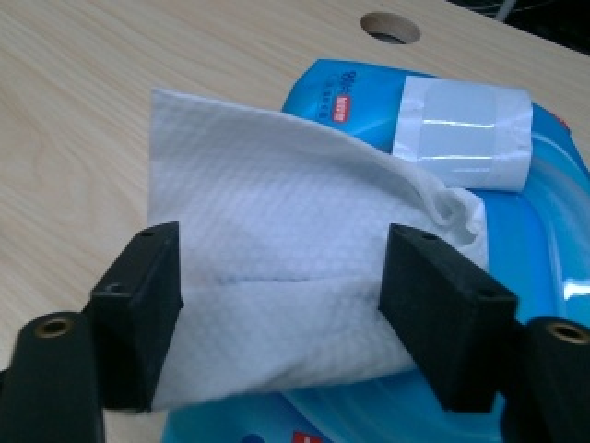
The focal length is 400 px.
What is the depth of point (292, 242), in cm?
10.0
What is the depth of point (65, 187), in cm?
20.2
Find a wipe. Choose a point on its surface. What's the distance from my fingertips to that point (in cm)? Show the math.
Where the fingertips would meet: pixel (274, 252), depth ≈ 11.2 cm
Wipe: pixel (295, 268), depth ≈ 9.9 cm
Forward = object depth − fingertip depth = 9.9 − 11.2 = -1.3 cm
Right of the fingertips ≈ 0.4 cm
Down from the fingertips ≈ 0.3 cm
Total distance = √(forward² + right² + down²) = √((-1.3)² + 0.4² + 0.3²) = 1.4 cm
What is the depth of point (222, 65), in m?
0.273
